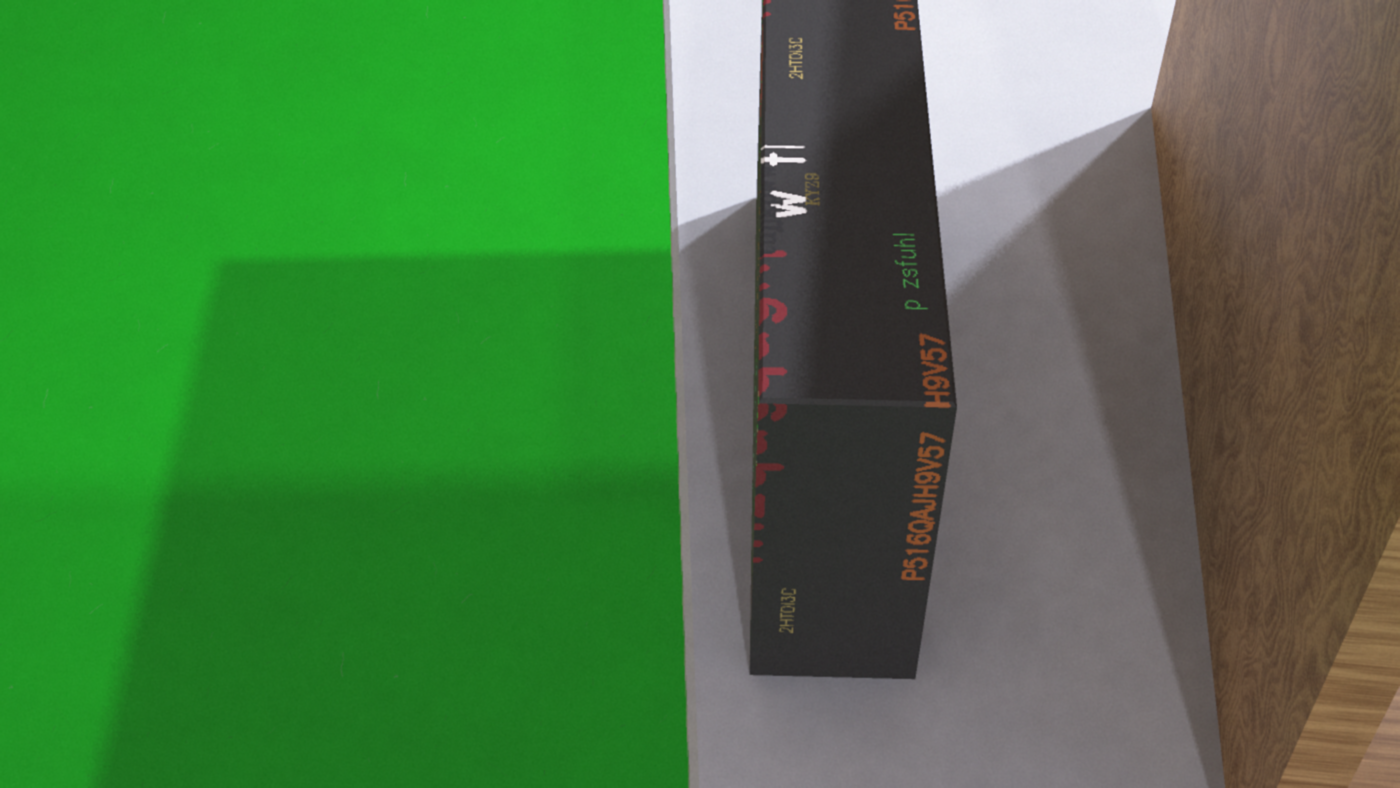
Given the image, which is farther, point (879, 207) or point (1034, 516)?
point (1034, 516)

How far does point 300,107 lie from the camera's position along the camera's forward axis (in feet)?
5.199

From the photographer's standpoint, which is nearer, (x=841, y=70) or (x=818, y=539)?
(x=818, y=539)

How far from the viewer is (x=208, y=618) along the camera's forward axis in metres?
1.190

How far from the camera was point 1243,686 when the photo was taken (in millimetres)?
370

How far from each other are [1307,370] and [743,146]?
0.231 metres

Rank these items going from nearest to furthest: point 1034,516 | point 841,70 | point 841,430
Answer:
point 841,430, point 841,70, point 1034,516

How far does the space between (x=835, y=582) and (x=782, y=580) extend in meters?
0.011

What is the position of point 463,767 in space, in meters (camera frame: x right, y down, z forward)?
(-0.151, 0.238, 1.109)

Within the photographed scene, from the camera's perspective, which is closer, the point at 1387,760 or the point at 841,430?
the point at 841,430

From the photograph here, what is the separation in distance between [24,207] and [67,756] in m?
0.568

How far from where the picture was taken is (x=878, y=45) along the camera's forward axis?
1.350 ft

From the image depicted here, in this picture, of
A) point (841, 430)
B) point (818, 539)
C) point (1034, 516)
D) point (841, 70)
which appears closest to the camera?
point (841, 430)

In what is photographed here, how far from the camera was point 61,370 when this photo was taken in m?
1.354

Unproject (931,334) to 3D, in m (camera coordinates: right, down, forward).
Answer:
(0.046, -0.012, 0.344)

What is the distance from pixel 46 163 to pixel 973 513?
1.293 meters

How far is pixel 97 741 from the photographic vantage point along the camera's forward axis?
1.123 metres

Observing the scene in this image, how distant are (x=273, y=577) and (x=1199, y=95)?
2.907 feet

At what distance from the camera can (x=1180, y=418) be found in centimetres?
45.4

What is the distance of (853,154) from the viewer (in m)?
0.383

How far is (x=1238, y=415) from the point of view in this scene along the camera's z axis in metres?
0.394

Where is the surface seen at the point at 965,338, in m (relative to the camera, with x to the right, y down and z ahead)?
(0.072, -0.015, 0.475)

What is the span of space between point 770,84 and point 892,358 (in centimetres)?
9.1
